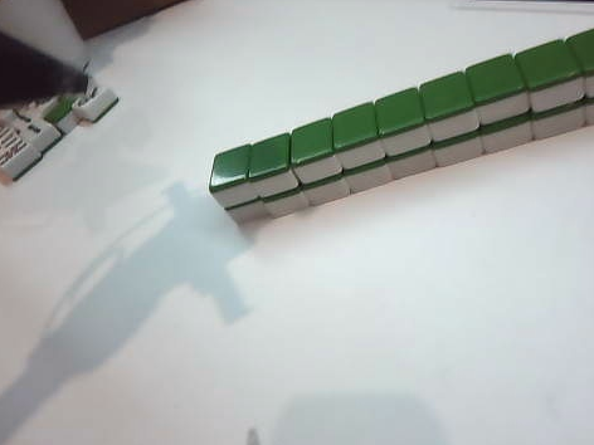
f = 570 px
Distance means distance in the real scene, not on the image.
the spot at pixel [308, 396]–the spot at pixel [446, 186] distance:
7 inches.
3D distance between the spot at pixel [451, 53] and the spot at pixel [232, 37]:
12 inches.
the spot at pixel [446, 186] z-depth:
15 inches.
